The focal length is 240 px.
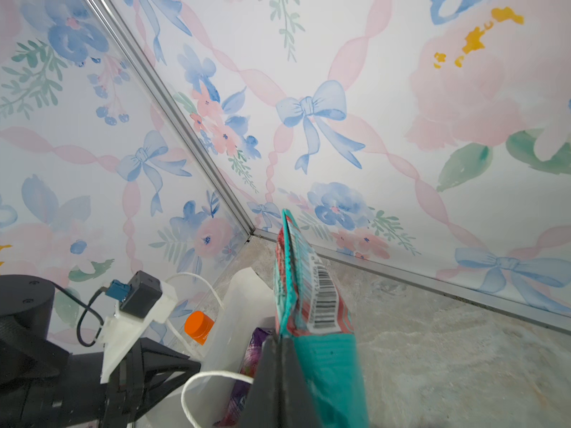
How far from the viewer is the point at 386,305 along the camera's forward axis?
50.6 cm

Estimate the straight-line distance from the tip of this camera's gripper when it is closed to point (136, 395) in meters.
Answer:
0.229

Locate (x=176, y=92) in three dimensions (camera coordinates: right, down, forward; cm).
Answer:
(-27.7, -28.7, 59.9)

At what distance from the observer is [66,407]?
8.22 inches

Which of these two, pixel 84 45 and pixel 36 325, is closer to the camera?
pixel 36 325

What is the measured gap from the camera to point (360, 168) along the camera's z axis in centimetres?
44.4

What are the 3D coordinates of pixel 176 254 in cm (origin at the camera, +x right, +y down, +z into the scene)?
(-32.7, 11.4, 70.7)

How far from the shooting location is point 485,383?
14.67 inches

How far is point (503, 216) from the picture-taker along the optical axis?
0.359m

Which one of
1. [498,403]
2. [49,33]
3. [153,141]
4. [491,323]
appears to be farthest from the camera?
[153,141]

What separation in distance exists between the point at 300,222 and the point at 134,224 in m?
0.436

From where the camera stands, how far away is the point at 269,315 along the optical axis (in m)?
0.409

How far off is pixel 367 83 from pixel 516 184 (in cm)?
23.3

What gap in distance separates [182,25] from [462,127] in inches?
19.65

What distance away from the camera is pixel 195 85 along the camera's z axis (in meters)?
0.544

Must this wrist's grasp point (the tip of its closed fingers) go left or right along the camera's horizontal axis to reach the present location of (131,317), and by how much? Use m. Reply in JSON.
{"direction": "left", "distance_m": 0.150}

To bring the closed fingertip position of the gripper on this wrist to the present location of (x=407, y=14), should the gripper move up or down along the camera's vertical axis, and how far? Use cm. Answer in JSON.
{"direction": "up", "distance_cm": 25.8}

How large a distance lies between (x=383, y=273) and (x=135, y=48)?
2.489 ft

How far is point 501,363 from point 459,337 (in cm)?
5.8

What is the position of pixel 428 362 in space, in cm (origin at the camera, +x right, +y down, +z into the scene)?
(24.5, 23.8, 41.7)

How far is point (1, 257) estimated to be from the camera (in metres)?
0.437

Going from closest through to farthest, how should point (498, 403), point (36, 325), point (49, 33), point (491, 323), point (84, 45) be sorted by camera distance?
point (36, 325), point (498, 403), point (491, 323), point (49, 33), point (84, 45)

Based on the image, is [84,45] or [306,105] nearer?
[306,105]

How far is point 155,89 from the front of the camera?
0.593 meters

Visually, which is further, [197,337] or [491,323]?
[197,337]

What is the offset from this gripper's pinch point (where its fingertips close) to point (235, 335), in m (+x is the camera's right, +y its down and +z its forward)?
(-0.074, 0.122, 0.268)

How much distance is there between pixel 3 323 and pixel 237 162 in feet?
1.772
